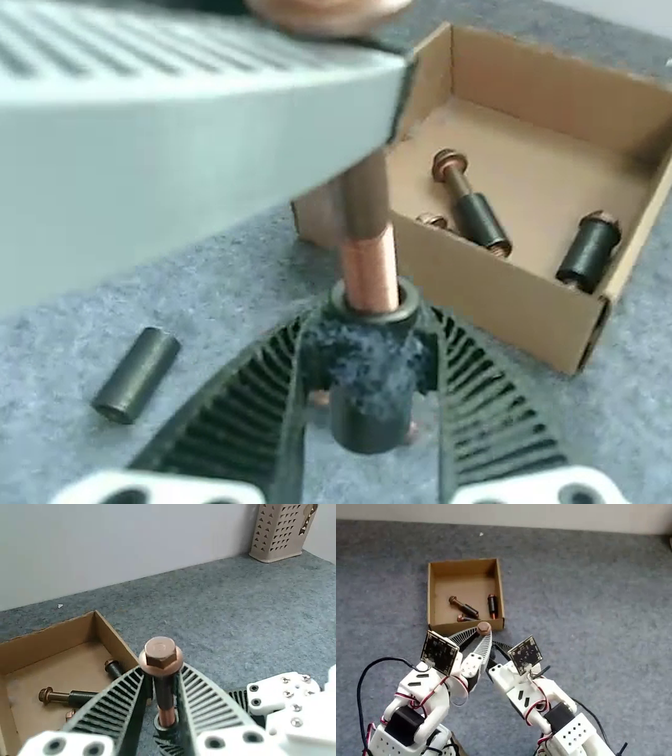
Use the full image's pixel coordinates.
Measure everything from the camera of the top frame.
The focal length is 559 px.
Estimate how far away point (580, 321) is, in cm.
20.7
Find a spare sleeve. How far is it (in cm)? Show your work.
Position in the image: (137, 374)
Endpoints: (119, 363), (156, 389)
Span in pixels = √((156 − 119)² + (389 − 363)²) = 45 px
True span ≈ 1.9 cm
Distance from the camera = focal length × true span ÷ span in pixels = 559 × 1.9 ÷ 45 = 23.6 cm
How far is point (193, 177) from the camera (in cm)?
4.6
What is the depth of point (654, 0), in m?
0.419
